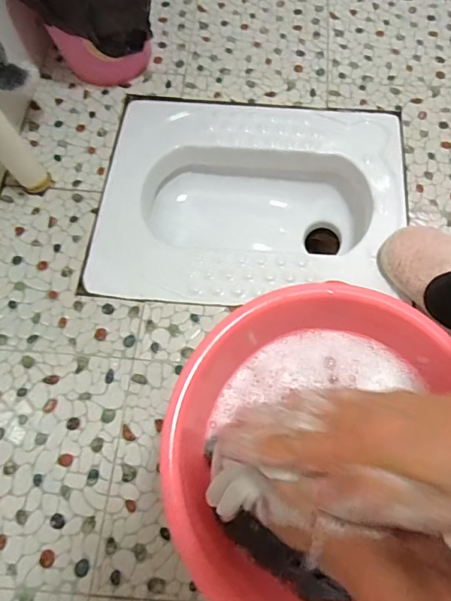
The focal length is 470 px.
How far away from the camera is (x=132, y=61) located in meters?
0.96

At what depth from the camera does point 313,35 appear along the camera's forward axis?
0.95 metres

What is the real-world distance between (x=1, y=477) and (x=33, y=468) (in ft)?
0.14

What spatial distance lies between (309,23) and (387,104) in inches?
10.54

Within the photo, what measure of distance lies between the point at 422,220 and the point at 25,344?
2.293 feet

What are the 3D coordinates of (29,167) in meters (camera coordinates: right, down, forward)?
(-0.353, -0.244, 0.857)

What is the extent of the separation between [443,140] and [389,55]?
0.765 feet

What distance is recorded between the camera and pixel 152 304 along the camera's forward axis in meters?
0.79

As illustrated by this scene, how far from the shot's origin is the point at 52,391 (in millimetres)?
753

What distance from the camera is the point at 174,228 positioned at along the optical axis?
0.87 m

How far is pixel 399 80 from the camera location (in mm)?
899

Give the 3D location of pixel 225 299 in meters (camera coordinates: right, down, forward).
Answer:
(0.001, -0.004, 0.791)

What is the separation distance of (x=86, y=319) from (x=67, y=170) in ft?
0.99

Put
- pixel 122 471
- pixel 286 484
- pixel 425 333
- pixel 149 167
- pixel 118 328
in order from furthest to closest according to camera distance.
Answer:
1. pixel 149 167
2. pixel 118 328
3. pixel 122 471
4. pixel 425 333
5. pixel 286 484

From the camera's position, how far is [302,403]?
30.1cm

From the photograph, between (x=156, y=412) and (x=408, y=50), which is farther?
(x=408, y=50)

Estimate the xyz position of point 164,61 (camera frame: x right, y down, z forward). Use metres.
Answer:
(-0.129, -0.510, 0.958)

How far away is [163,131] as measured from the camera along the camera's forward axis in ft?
2.98

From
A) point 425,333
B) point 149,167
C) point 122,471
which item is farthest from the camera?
point 149,167

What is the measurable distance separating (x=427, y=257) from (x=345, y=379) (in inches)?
11.18

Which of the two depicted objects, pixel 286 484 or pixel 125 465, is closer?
pixel 286 484

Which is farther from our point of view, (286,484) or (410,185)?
(410,185)

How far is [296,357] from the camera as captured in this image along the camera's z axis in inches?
21.05
